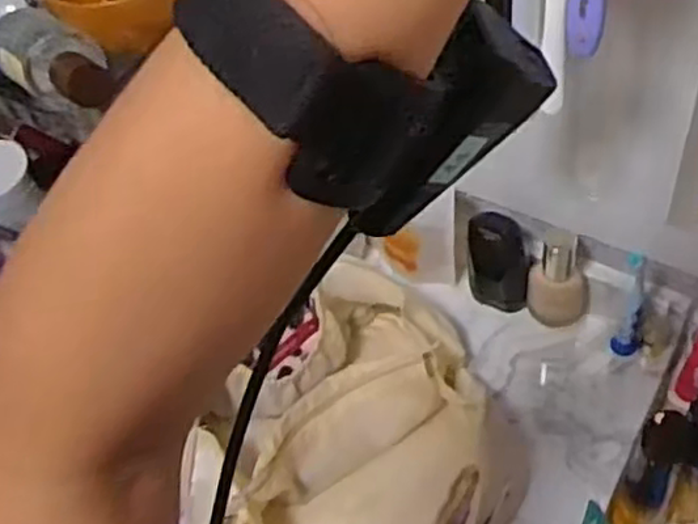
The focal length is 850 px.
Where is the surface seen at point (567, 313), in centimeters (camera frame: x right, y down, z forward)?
(18.6, 4.4, 70.6)

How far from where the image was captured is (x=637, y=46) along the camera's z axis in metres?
0.517

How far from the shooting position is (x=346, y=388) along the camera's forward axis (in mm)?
661

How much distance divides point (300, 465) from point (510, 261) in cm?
23.2

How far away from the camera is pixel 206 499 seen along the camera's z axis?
648mm

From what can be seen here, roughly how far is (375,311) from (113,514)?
20.98 inches

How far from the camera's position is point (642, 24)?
1.649 ft

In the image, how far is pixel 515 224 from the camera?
2.205ft

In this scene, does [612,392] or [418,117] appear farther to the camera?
[612,392]

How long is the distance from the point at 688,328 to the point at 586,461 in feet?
0.465

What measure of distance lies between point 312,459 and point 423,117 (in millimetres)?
479

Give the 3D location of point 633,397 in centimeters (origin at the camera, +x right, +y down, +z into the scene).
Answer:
(23.5, 11.2, 67.7)

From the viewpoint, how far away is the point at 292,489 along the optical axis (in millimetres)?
646

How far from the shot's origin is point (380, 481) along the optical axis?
0.649 metres

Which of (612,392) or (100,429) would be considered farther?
(612,392)

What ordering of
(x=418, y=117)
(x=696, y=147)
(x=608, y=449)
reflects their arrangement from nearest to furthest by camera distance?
(x=418, y=117) → (x=696, y=147) → (x=608, y=449)

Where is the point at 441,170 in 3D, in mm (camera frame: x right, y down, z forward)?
(28, -26, 247)

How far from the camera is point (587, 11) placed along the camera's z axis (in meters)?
0.412

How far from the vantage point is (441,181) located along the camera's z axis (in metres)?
0.252

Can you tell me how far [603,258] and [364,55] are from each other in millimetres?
574

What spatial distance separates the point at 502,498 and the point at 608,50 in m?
0.308

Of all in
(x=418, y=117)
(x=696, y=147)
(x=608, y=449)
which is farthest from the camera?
(x=608, y=449)
